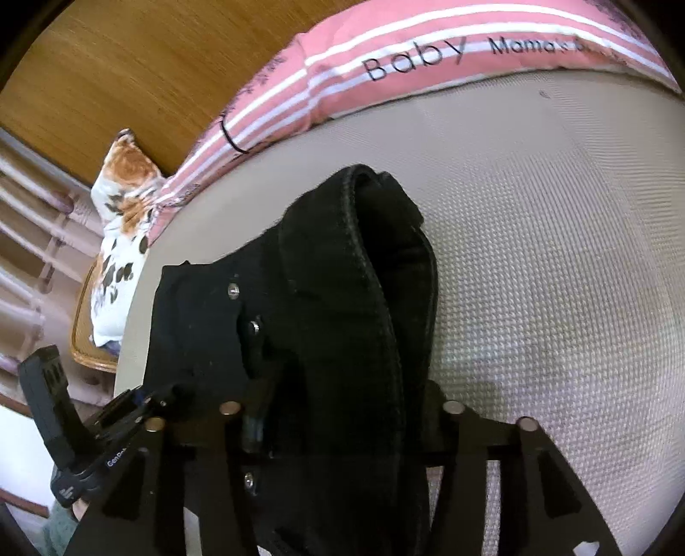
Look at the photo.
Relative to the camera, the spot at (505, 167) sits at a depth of 13 centimetres.
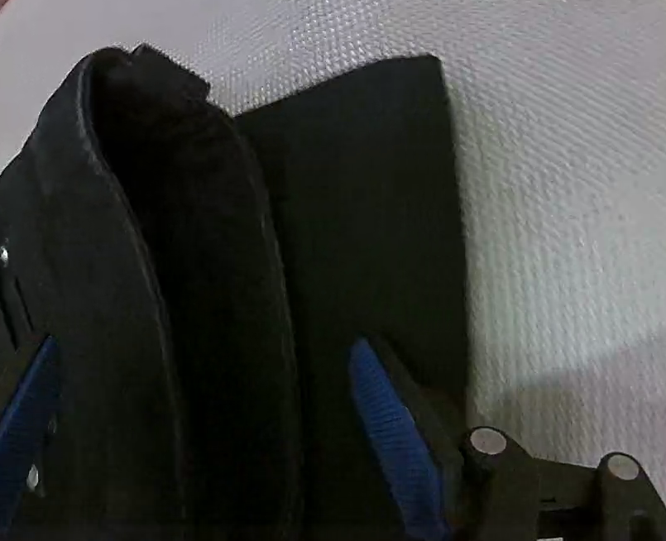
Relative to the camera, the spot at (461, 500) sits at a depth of 8 centimetres.
